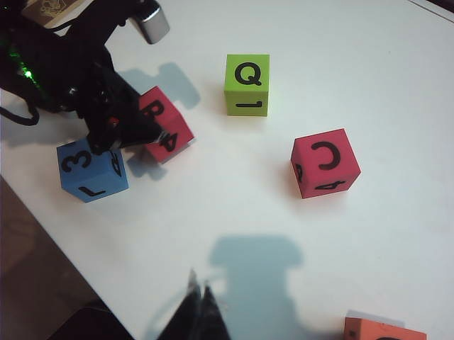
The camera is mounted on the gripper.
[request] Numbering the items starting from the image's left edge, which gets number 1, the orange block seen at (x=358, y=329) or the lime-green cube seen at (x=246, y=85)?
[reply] the lime-green cube
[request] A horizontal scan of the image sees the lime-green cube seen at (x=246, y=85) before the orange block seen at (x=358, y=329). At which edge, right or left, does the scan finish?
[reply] right
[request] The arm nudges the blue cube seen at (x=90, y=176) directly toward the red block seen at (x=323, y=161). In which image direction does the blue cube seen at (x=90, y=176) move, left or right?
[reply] right
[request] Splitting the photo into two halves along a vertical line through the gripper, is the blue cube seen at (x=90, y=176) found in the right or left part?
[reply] left
